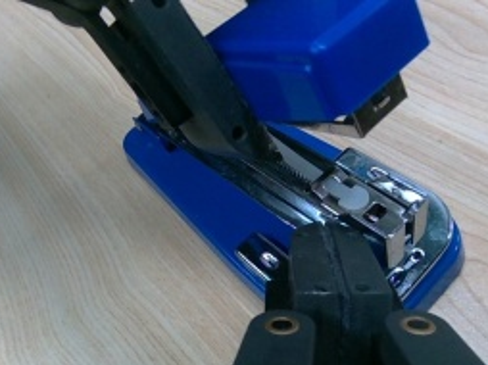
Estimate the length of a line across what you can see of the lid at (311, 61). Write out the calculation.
Physical size ≈ 3.3 cm
Edges: (223, 61), (408, 61)
Size in pixels = 408 - 223 = 185 px
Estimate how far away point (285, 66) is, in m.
0.07
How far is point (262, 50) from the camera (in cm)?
6.9
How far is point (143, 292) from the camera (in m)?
0.14
